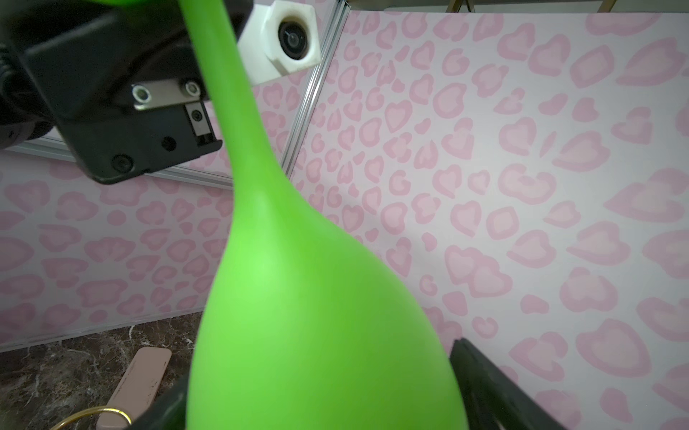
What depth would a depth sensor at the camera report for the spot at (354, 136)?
about 659 millimeters

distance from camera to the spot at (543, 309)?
about 392 millimeters

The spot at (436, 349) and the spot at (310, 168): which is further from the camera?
the spot at (310, 168)

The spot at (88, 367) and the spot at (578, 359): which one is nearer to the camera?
the spot at (578, 359)

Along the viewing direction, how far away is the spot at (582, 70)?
about 390 millimeters

